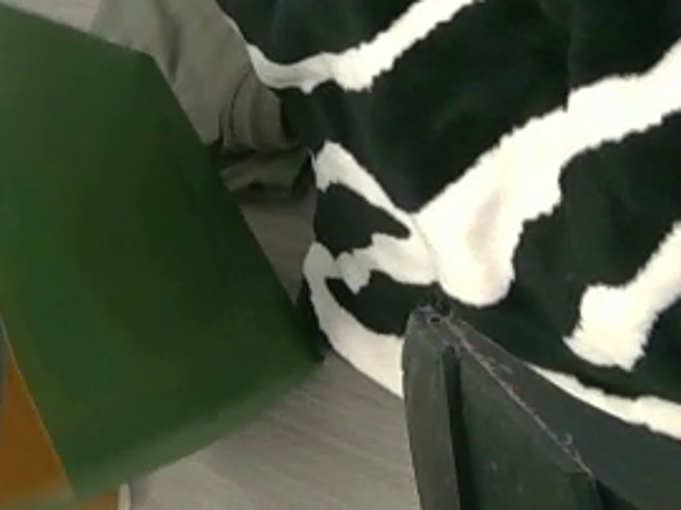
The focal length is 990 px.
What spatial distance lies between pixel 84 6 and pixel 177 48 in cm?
18.2

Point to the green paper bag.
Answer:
(81,217)

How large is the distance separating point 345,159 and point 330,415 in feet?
0.57

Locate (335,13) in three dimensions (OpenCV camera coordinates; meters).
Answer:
(-0.002, -0.089, 0.361)

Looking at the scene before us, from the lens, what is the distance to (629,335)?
1.105 ft

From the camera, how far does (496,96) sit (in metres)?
0.33

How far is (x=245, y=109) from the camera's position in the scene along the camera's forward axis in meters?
0.59

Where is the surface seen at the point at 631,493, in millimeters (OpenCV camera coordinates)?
(23, 19, 81)

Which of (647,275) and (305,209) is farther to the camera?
(305,209)

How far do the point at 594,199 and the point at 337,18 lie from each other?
4.57 inches

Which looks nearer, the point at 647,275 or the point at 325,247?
the point at 647,275

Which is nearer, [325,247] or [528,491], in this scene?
[528,491]

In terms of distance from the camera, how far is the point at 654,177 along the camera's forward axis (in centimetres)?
29.4

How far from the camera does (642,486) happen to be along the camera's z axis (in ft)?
0.28

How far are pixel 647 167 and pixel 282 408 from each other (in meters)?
0.32

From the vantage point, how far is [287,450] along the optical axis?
555 millimetres

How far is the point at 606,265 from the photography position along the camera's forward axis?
1.048ft

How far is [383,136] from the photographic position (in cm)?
37.3
